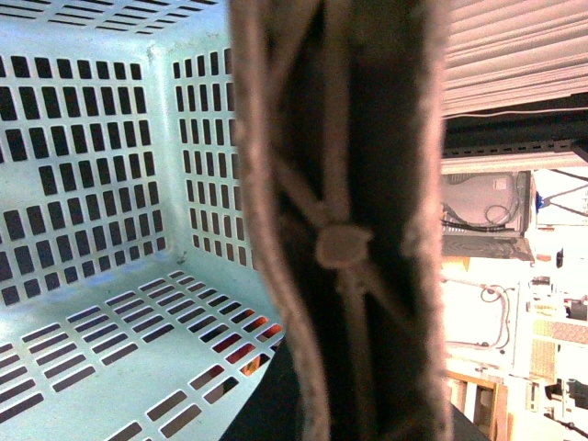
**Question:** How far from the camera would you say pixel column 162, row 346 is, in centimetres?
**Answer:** 26.3 cm

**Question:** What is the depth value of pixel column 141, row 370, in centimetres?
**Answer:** 24.5 cm

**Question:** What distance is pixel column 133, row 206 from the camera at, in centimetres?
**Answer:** 32.0 cm

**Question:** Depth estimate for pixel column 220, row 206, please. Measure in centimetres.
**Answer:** 30.7 cm

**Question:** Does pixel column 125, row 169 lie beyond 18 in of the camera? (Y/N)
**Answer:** N

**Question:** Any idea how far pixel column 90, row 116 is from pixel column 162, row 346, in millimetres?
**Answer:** 182 mm

